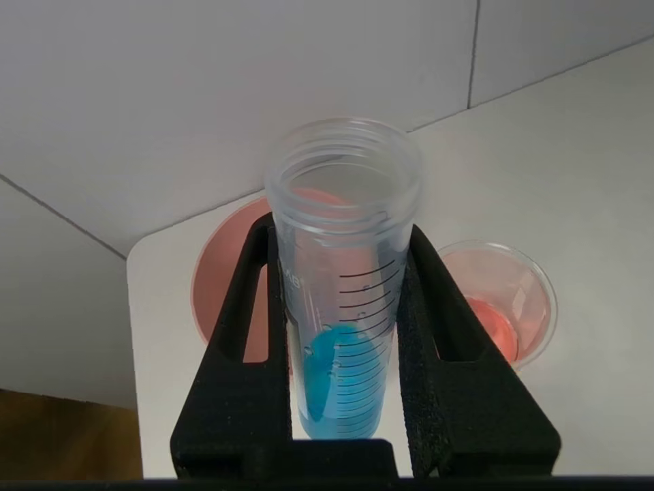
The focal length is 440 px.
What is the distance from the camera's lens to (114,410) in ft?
3.893

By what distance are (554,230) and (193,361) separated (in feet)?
1.121

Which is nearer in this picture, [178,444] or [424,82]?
[178,444]

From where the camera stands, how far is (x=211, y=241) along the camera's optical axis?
0.358m

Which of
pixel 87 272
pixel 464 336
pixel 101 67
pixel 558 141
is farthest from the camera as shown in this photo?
pixel 87 272

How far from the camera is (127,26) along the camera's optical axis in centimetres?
27.1

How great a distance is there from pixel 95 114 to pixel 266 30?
0.143 meters

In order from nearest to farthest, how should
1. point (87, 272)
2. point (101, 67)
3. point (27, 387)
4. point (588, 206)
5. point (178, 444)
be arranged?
point (178, 444) < point (101, 67) < point (588, 206) < point (87, 272) < point (27, 387)

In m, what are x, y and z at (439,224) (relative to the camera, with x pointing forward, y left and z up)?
(0.409, -0.102, 0.020)

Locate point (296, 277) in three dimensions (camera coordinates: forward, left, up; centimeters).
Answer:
(10.7, 0.8, -0.8)

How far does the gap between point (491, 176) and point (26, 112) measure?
38.8 centimetres

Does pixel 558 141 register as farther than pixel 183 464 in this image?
Yes

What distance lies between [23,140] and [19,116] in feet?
0.078

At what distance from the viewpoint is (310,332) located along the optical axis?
4.51 inches

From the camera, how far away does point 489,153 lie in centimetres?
42.9

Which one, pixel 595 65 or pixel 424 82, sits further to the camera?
pixel 595 65

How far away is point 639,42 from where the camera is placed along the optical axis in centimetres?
44.2

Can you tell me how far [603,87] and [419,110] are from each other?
17.4cm

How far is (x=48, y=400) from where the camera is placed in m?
1.249

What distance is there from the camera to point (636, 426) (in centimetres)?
31.4

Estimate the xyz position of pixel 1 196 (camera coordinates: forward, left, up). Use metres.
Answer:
(0.357, 0.280, 0.042)

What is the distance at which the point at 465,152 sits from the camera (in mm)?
434

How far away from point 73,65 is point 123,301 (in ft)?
1.250
